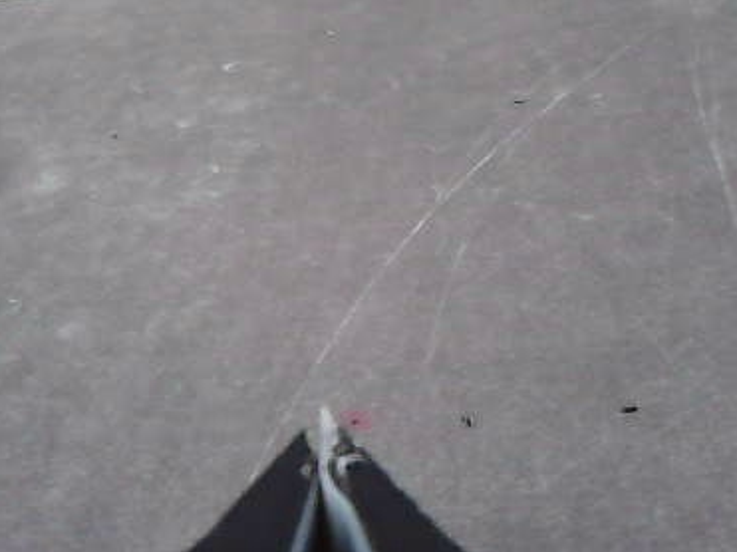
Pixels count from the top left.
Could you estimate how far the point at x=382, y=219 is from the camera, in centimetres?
40.4 centimetres
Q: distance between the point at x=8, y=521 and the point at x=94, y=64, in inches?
15.6 inches
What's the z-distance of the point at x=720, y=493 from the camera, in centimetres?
26.6 centimetres
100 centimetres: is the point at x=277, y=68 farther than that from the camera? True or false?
False
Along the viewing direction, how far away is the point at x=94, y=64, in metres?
0.594 metres
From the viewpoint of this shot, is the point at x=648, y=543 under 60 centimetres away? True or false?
True
